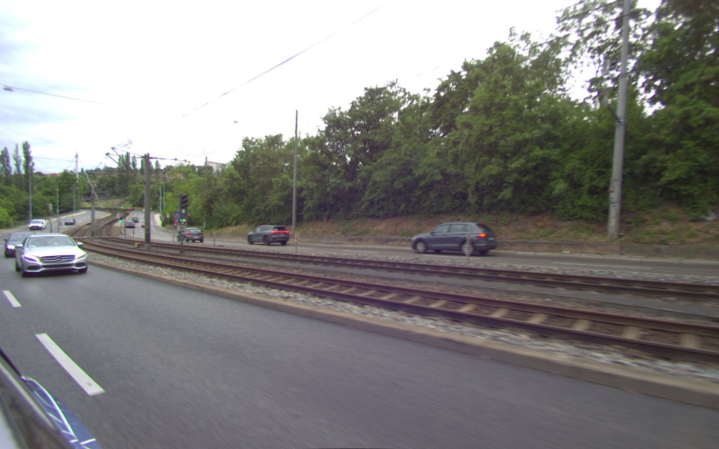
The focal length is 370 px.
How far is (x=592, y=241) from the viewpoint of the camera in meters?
17.0

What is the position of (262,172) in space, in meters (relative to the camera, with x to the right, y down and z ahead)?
(-10.31, -5.54, 42.18)

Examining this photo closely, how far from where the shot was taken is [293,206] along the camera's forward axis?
37031 millimetres

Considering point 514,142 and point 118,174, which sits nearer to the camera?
point 514,142

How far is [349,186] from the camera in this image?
29725 mm

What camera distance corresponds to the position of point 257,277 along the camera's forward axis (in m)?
12.3

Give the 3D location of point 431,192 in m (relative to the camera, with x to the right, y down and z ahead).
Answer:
(5.08, -1.95, 24.45)

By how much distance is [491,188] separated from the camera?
2188 centimetres

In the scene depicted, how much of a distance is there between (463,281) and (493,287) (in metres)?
0.90

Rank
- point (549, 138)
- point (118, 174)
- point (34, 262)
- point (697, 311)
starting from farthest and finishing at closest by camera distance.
point (118, 174), point (549, 138), point (34, 262), point (697, 311)

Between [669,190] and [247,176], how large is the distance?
43844 millimetres

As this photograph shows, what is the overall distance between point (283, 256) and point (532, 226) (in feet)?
43.0

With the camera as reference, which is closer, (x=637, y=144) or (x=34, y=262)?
(x=34, y=262)

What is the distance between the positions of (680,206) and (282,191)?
30956mm

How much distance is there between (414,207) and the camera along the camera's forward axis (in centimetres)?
2637

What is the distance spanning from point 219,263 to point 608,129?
19.3 metres

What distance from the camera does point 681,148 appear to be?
15.7m

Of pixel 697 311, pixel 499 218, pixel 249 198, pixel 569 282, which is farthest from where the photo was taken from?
pixel 249 198

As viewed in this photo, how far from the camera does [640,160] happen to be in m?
17.0

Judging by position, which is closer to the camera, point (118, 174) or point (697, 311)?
point (697, 311)

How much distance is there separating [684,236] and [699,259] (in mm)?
1343

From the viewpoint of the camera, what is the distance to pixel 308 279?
36.5 ft

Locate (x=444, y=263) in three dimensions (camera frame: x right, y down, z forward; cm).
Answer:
(321, 140, 1324)
